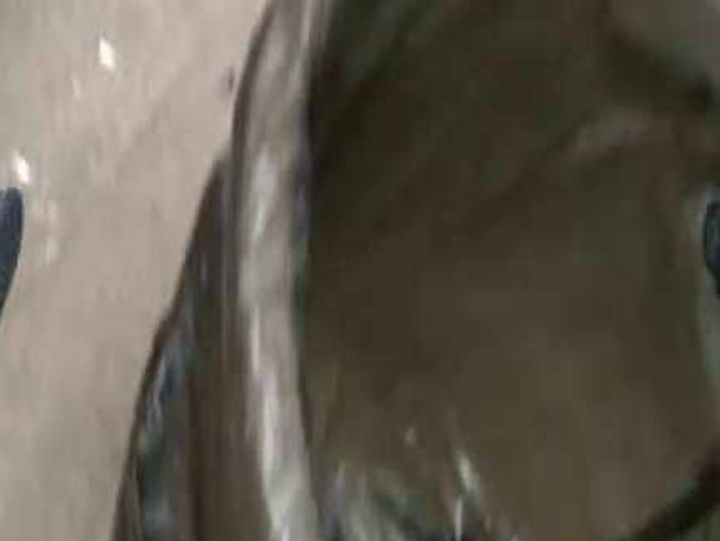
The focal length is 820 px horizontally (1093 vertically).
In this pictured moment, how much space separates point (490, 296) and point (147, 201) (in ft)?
0.60

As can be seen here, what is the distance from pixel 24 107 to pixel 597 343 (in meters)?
0.28

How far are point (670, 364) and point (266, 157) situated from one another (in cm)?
20.9

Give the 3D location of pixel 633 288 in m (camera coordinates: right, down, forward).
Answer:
(0.094, 0.004, 0.298)

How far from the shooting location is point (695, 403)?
300mm

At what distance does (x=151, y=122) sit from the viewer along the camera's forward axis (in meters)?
0.43

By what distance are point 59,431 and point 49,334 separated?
0.03 m

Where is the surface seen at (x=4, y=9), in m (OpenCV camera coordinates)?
(-0.186, -0.102, 0.404)

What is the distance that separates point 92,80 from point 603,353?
0.27 meters

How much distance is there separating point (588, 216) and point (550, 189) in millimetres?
15

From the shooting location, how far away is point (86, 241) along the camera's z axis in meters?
0.38

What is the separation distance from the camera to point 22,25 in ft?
1.33

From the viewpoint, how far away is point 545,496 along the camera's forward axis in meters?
0.34

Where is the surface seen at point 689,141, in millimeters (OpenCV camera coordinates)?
(100, -30, 263)

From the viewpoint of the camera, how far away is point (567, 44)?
25.0cm

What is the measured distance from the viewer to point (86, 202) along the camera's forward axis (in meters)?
0.39

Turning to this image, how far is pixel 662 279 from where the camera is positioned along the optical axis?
0.953ft

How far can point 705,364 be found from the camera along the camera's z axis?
293mm
